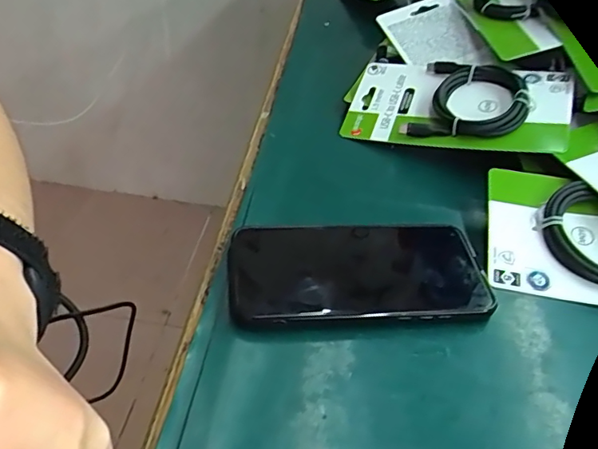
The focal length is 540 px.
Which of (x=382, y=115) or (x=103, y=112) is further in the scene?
(x=103, y=112)

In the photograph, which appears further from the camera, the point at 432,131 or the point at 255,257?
the point at 432,131

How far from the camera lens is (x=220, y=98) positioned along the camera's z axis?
1.349m

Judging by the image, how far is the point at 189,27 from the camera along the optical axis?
51.44 inches

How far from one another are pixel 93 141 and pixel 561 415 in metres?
1.461

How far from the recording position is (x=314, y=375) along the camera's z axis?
28.7 cm

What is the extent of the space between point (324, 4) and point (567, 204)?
1.695ft

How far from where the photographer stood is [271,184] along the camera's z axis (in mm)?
565

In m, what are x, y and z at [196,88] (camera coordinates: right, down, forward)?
(-0.262, -0.347, 1.371)

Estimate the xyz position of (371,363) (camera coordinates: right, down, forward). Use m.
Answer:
(0.040, 0.077, 0.296)

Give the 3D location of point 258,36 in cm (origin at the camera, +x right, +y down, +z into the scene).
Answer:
(-9.2, -42.6, 122.0)

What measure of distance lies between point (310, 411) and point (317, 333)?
4.8 centimetres

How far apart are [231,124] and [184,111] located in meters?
0.140

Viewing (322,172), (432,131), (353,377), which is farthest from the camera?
(322,172)

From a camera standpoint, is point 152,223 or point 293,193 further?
point 152,223

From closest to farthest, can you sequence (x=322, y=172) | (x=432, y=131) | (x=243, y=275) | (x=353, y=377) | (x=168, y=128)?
(x=353, y=377)
(x=243, y=275)
(x=432, y=131)
(x=322, y=172)
(x=168, y=128)

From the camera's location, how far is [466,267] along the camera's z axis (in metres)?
0.347

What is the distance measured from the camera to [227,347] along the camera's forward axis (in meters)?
0.299

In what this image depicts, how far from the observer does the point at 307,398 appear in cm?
27.6

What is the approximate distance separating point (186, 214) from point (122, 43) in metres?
0.481

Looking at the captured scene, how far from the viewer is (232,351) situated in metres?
0.297

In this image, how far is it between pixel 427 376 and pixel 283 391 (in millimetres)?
80

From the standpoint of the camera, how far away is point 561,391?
296 millimetres
